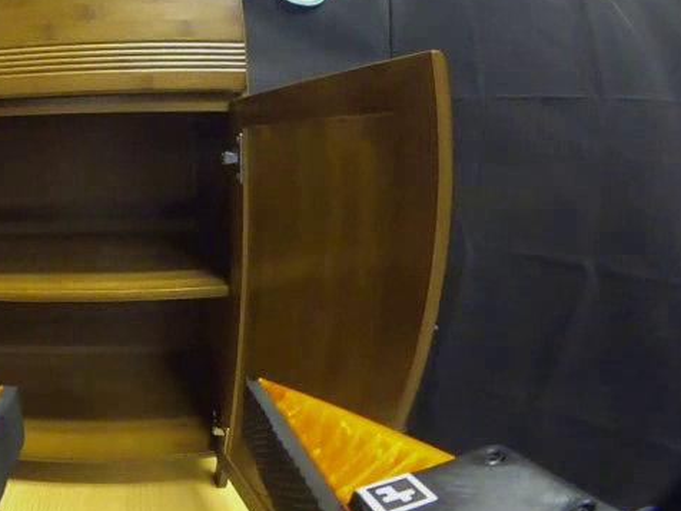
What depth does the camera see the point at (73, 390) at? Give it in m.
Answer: It's roughly 0.654 metres from the lens.
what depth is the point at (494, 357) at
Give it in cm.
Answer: It's about 109.6 centimetres away.
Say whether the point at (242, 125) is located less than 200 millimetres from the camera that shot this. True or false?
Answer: False.
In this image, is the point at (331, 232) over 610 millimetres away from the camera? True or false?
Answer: False.
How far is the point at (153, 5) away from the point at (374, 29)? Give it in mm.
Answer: I'd say 959 millimetres.
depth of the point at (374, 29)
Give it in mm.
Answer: Its depth is about 1178 millimetres.
